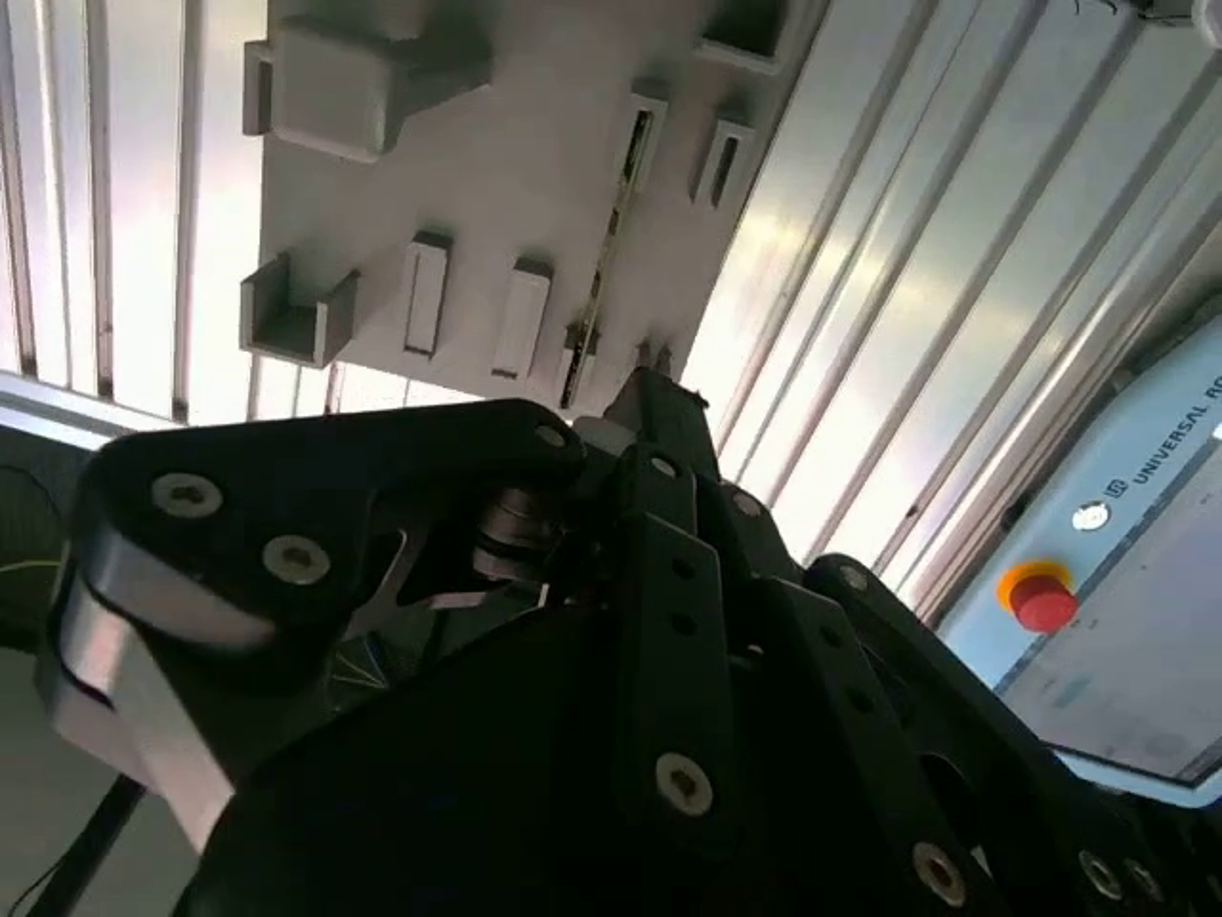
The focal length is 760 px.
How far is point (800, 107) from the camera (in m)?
0.312
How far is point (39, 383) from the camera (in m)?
0.397
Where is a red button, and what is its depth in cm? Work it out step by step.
Location: (1045, 606)
Opposite edges: (1020, 582), (1063, 625)
Apparent span = √((1063 − 1020)² + (625 − 582)²) = 61 px
Physical span ≈ 3.0 cm
Depth = focal length × physical span / apparent span = 760 × 3.0 / 61 = 37.4 cm
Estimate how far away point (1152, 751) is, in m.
0.465
